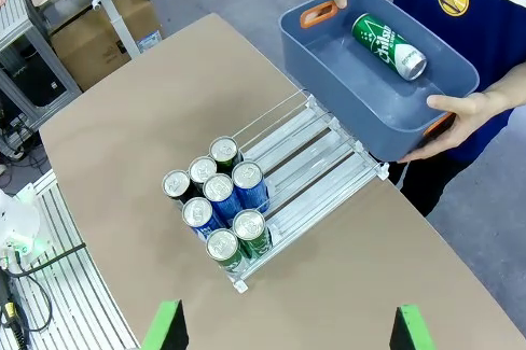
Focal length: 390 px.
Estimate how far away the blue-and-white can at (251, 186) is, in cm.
65.9
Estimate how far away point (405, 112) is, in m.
0.604
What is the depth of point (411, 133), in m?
0.493
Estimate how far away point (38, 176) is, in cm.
186.1
